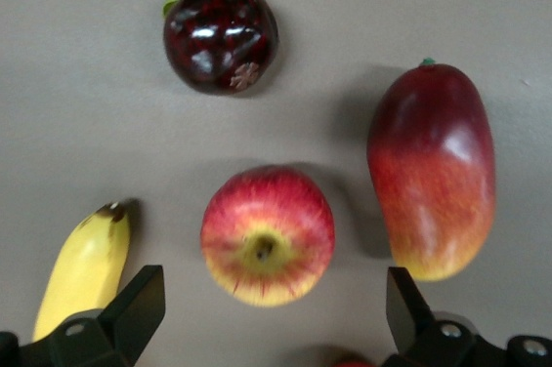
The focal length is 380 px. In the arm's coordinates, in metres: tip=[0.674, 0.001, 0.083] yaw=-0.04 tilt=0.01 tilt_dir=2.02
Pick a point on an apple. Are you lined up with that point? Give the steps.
Apple: at (269, 228)
Where the gripper would land: (278, 266)
Offset right in the picture ~ -0.004 m
Offset up in the picture ~ 0.019 m
Picture right, in the arm's axes = (cos(yaw), sin(yaw)) = (cos(-0.04), sin(-0.04)) = (0.999, -0.040)
Picture up, in the arm's axes = (-sin(yaw), cos(yaw)) = (0.040, 0.999)
Move = offset right * picture right + offset up * picture up = -0.004 * (0.999, -0.040) + 0.019 * (0.040, 0.999) = (-0.003, 0.019) m
Target = tip + move = (0.674, 0.001) + (-0.003, 0.019) = (0.671, 0.020) m
Length of the move = sqrt((-0.003)**2 + 0.019**2) = 0.019 m
Lined up (within 0.02 m)? 0.019 < 0.02, so yes
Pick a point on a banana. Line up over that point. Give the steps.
Banana: at (84, 279)
Where the gripper would land: (278, 266)
Offset right in the picture ~ -0.117 m
Offset up in the picture ~ -0.021 m
Picture right, in the arm's axes = (cos(yaw), sin(yaw)) = (cos(-0.04), sin(-0.04)) = (0.999, -0.040)
Picture up, in the arm's axes = (-sin(yaw), cos(yaw)) = (0.040, 0.999)
Move = offset right * picture right + offset up * picture up = -0.117 * (0.999, -0.040) + (-0.021) * (0.040, 0.999) = (-0.118, -0.016) m
Target = tip + move = (0.674, 0.001) + (-0.118, -0.016) = (0.556, -0.015) m
Length of the move = sqrt((-0.118)**2 + (-0.016)**2) = 0.119 m
Already lined up (within 0.02 m)? 0.119 >= 0.02, so no
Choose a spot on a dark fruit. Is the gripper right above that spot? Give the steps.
Dark fruit: at (221, 32)
Where the gripper would land: (278, 266)
Offset right in the picture ~ -0.026 m
Offset up in the picture ~ 0.115 m
Picture right, in the arm's axes = (cos(yaw), sin(yaw)) = (cos(-0.04), sin(-0.04)) = (0.999, -0.040)
Picture up, in the arm's axes = (-sin(yaw), cos(yaw)) = (0.040, 0.999)
Move = offset right * picture right + offset up * picture up = -0.026 * (0.999, -0.040) + 0.115 * (0.040, 0.999) = (-0.021, 0.116) m
Target = tip + move = (0.674, 0.001) + (-0.021, 0.116) = (0.653, 0.117) m
Length of the move = sqrt((-0.021)**2 + 0.116**2) = 0.118 m
Lined up (within 0.02 m)? 0.118 >= 0.02, so no
